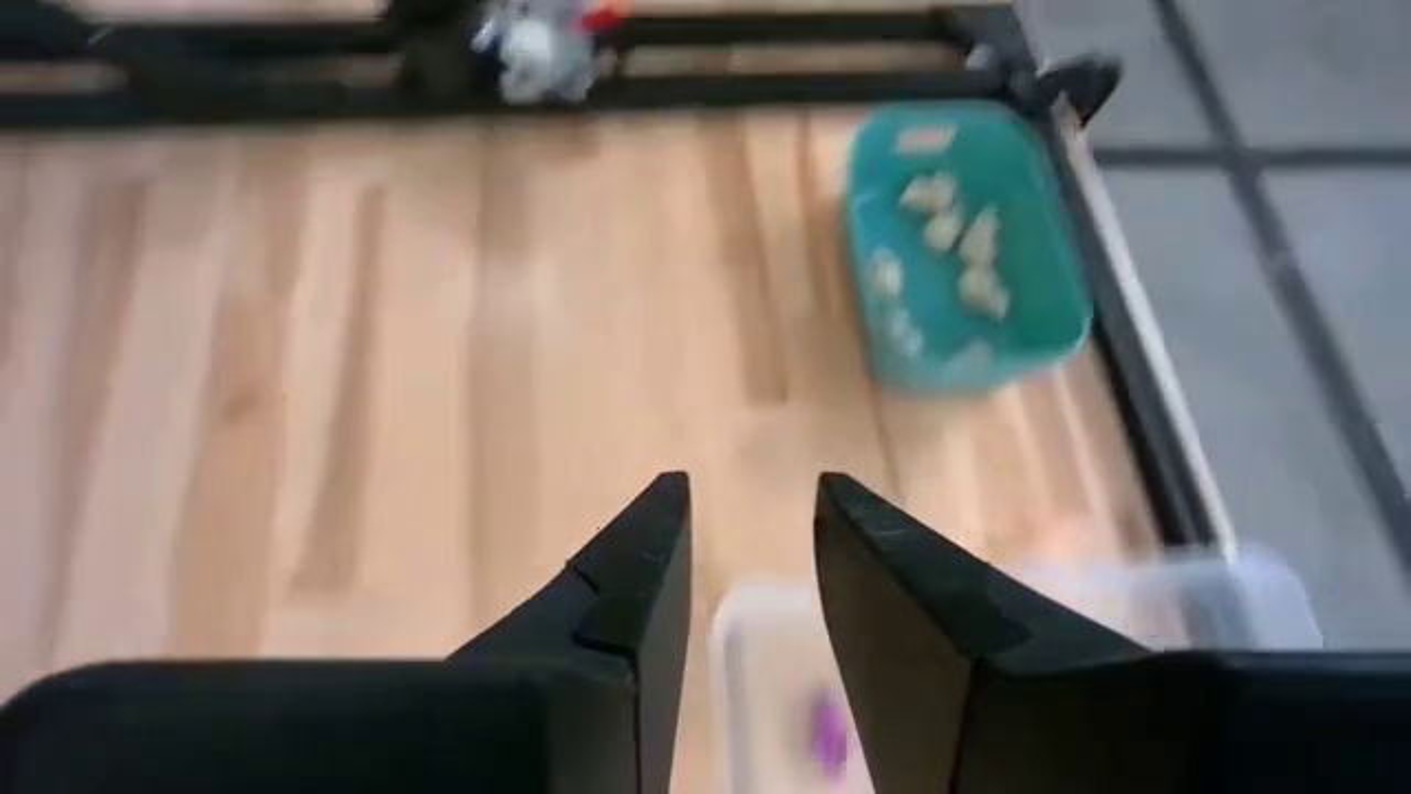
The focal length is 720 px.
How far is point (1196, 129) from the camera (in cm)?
163.0
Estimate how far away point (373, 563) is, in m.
0.34
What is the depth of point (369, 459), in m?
0.36
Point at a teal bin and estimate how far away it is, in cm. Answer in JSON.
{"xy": [997, 164], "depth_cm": 41.0}
